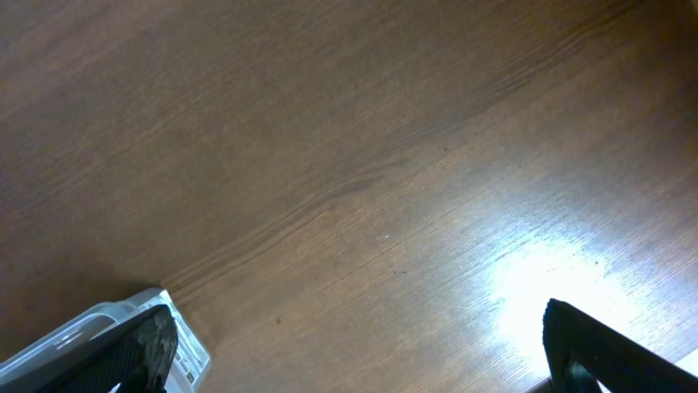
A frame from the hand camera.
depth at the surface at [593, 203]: 41.2 centimetres
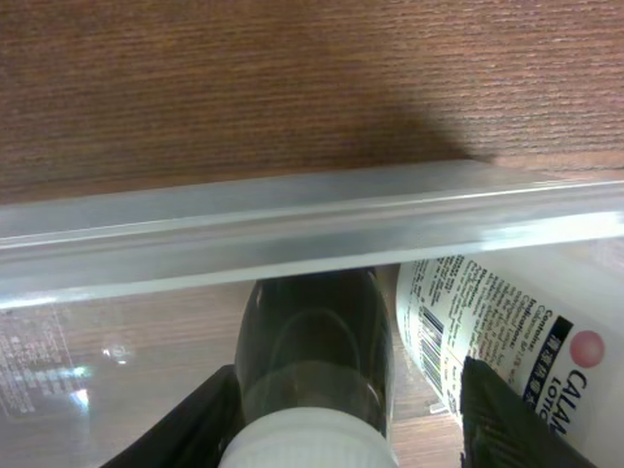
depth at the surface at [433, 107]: 14.4 centimetres
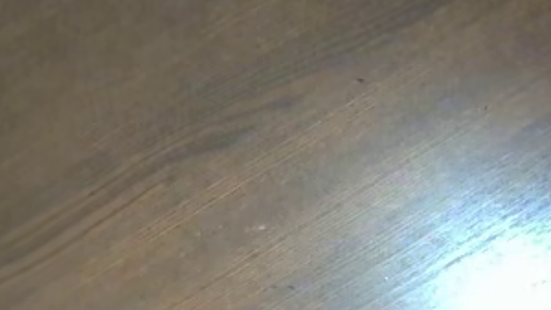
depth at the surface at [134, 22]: 38.4 centimetres
